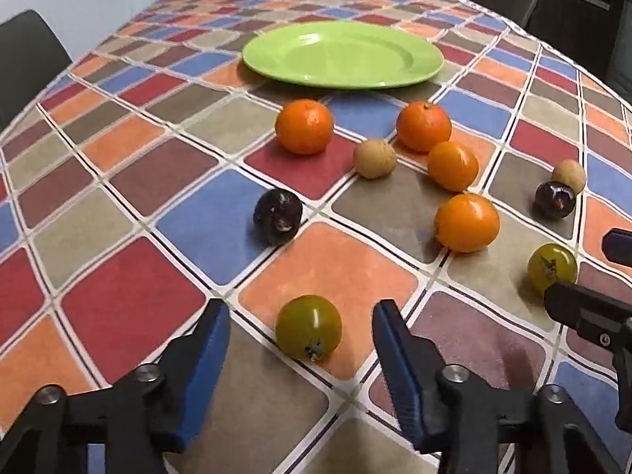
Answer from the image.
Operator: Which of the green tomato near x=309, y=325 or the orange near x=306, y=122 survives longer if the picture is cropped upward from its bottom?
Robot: the orange
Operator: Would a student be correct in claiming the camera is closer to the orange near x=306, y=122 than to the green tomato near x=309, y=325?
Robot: no
